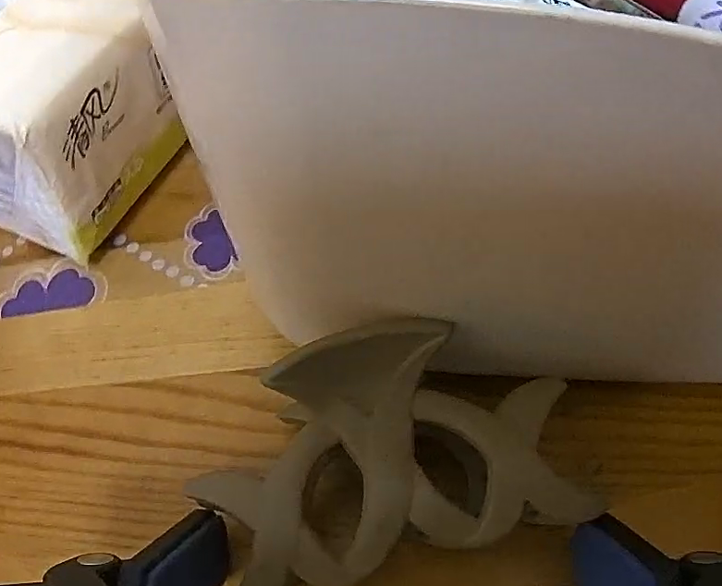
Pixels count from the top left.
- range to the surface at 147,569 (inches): 4.1
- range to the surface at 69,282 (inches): 8.2
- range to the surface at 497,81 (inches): 3.6
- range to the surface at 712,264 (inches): 4.8
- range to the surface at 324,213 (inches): 4.9
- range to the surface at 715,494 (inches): 6.2
